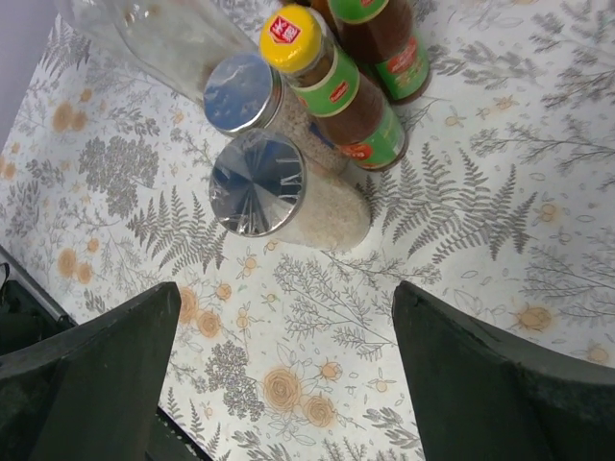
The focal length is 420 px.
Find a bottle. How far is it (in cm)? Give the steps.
Pixel: (343, 100)
Endpoints: (310, 110), (357, 68)
Span in the image = sqrt((357 - 310)^2 + (110 - 68)^2) = 63 px
Real span: about 3.9 cm
Distance = focal length * real span / span in the image = 420 * 3.9 / 63 = 26.0 cm
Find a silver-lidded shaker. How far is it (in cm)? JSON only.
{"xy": [278, 197], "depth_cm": 24.9}
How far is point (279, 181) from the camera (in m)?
0.250
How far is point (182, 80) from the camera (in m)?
0.299
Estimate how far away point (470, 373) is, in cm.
8.5
